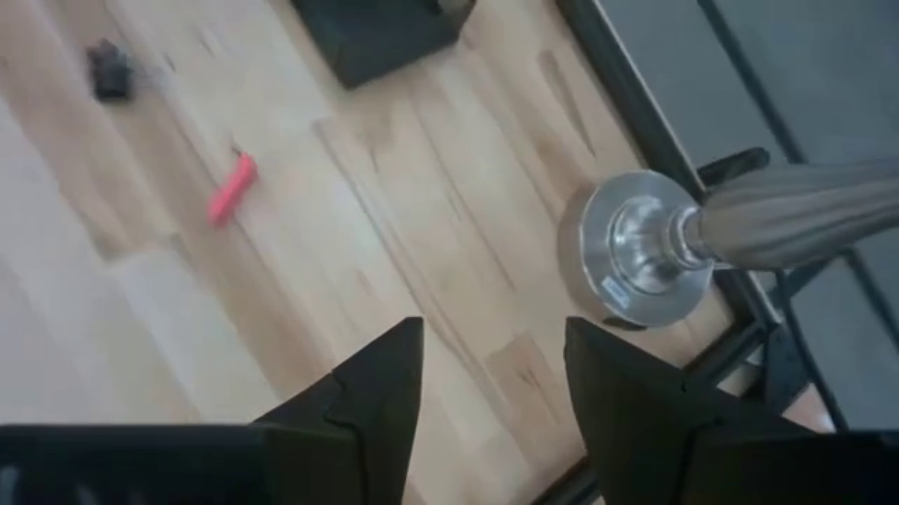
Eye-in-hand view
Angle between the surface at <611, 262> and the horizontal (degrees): 27
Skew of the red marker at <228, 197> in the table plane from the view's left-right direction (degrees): 62
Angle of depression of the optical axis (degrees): 71
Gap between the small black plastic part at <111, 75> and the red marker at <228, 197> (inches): 3.2
